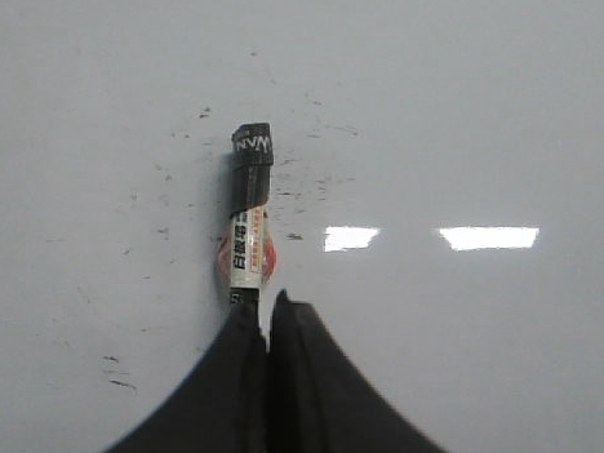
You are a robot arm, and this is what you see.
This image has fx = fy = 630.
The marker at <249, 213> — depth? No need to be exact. 30 centimetres.
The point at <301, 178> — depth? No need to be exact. 33 centimetres.
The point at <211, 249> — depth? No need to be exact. 33 centimetres.
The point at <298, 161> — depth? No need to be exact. 33 centimetres.
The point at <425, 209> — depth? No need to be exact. 34 centimetres.
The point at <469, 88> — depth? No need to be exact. 34 centimetres.
